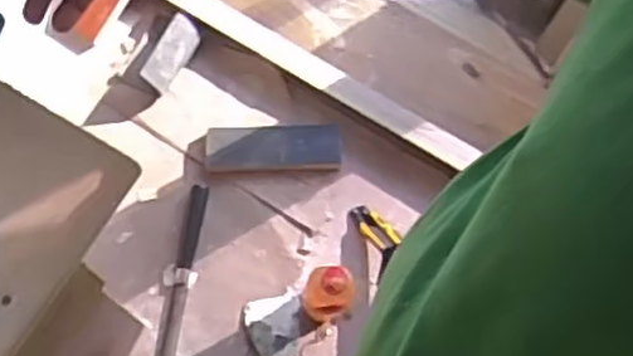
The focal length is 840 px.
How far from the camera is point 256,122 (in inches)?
44.18

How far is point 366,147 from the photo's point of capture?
43.06 inches

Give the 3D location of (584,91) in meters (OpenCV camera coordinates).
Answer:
(0.086, -0.028, 0.276)

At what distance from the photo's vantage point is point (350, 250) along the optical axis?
42.13 inches

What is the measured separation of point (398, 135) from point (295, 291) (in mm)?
238

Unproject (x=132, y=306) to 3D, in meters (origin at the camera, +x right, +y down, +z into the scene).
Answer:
(-0.227, 0.159, 1.040)

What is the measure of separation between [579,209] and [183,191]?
84.4cm

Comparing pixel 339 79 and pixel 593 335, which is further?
pixel 339 79

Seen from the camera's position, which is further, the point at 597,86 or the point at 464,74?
the point at 464,74

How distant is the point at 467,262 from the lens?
320 mm

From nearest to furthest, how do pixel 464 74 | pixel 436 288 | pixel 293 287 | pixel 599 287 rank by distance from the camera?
pixel 599 287, pixel 436 288, pixel 293 287, pixel 464 74

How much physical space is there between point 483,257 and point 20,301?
0.323 metres

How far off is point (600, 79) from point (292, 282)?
81.7 cm

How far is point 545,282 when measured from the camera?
284mm

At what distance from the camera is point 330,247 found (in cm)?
107.7

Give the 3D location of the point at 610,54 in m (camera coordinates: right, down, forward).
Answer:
(0.092, -0.039, 0.267)

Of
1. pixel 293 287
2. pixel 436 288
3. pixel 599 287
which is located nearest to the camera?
pixel 599 287

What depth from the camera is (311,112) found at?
1.114 meters

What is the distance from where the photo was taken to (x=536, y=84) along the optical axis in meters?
1.499

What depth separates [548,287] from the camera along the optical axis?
0.283 meters

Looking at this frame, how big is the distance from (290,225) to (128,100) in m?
0.274

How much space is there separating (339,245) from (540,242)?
2.605 feet

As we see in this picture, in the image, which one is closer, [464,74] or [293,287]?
[293,287]
